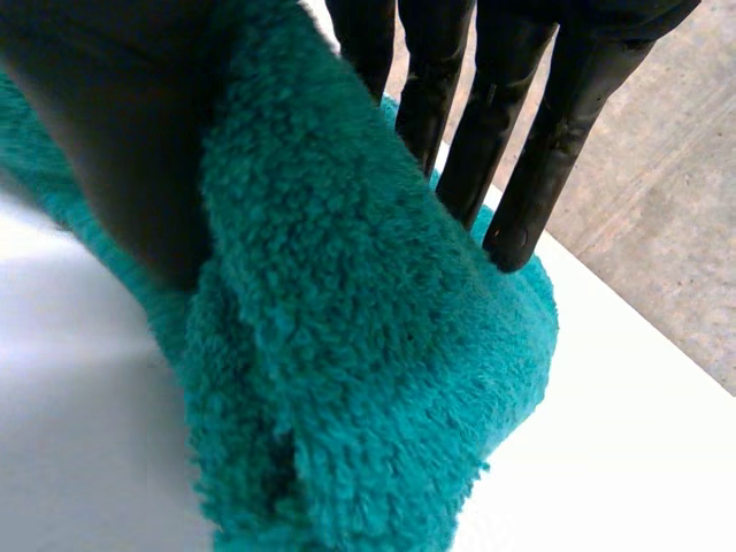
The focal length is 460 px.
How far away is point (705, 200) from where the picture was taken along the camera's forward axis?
510 mm

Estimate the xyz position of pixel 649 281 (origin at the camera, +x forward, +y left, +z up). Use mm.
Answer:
(544, -345, -11)

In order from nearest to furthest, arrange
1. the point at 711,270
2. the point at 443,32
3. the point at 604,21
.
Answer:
the point at 604,21
the point at 443,32
the point at 711,270

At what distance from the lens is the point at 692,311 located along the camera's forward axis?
1.693 feet

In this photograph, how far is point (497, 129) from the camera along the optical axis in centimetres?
12.9

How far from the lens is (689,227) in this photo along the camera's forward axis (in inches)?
20.42

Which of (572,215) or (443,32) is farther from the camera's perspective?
(572,215)

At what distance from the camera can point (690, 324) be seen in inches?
20.34

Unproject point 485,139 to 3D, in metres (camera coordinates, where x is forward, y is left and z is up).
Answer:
(0.130, -0.035, 0.038)

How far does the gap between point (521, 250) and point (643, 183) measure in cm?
52.4

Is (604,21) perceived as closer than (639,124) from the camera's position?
Yes

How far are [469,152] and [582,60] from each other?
39 mm

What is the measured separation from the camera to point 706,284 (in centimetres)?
50.8

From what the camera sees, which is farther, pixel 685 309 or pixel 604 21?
pixel 685 309

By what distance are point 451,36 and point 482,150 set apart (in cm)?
3.2

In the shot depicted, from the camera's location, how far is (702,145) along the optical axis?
51.3 cm

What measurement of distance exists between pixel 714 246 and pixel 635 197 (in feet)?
0.330

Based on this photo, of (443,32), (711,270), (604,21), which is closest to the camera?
(604,21)

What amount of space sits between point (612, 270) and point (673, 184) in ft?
0.395

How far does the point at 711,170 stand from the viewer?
0.507 metres

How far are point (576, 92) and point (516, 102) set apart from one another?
0.022 meters

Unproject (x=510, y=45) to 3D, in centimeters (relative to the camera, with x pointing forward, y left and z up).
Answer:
(11.4, -3.7, 5.8)

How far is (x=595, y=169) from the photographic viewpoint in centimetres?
58.3
